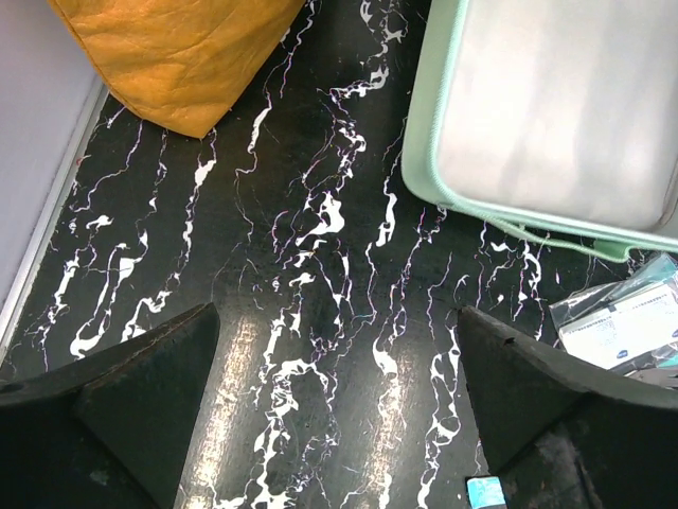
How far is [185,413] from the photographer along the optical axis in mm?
118

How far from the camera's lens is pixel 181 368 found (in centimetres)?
11.5

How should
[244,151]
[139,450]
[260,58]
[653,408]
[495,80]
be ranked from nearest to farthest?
[653,408] → [139,450] → [495,80] → [260,58] → [244,151]

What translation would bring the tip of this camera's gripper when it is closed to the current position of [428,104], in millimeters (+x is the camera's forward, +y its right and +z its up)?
(116, 59, 119)

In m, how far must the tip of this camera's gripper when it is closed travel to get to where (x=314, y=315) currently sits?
0.222

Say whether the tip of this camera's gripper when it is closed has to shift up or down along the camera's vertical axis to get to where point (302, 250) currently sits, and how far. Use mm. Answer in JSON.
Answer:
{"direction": "up", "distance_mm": 26}

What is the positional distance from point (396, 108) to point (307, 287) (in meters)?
0.195

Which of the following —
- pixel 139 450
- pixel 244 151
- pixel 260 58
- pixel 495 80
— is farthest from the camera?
pixel 244 151

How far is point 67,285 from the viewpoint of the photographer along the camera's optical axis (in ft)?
1.181

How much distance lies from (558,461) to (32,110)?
43.5 centimetres

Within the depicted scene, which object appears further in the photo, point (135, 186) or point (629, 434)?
point (135, 186)

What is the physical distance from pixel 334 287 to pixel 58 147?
0.286 meters

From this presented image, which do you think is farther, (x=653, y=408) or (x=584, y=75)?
(x=584, y=75)

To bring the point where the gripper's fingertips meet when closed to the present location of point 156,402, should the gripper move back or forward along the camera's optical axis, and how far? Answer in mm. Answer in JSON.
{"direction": "back", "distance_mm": 50}

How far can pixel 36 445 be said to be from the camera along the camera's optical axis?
0.061 metres

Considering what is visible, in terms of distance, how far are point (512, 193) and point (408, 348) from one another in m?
0.160

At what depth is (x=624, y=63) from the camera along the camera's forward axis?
340 mm

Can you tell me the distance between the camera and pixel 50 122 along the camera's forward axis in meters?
0.367

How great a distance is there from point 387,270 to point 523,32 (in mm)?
228

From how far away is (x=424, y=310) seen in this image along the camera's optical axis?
374 mm

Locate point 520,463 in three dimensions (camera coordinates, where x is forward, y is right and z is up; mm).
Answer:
(96, 42, -48)

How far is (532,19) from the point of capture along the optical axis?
33.3 cm

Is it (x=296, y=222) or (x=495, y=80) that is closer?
(x=495, y=80)

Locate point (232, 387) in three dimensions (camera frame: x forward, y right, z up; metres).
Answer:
(0.355, -0.093, -0.111)

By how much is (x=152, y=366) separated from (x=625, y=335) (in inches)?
15.88

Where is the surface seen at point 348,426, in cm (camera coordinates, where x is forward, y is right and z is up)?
(35.5, 0.6, -14.5)

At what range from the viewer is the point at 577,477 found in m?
0.073
